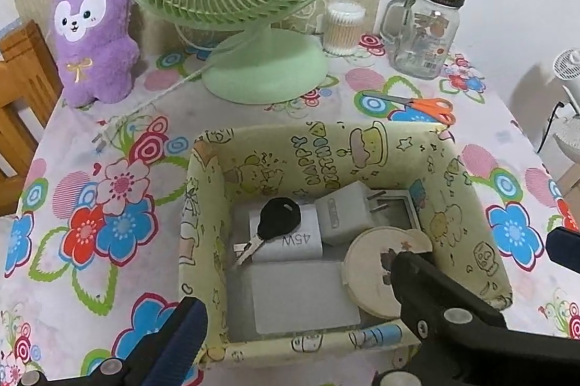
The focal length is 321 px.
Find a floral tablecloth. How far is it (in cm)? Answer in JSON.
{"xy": [109, 213], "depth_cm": 28.4}
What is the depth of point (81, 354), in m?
0.209
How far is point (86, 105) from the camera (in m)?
0.365
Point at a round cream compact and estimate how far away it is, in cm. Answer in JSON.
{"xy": [374, 265], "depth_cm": 23.6}
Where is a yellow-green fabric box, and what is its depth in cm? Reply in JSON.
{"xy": [262, 160], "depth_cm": 24.2}
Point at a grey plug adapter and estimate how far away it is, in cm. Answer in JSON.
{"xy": [345, 213], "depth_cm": 26.0}
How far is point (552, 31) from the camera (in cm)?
52.9
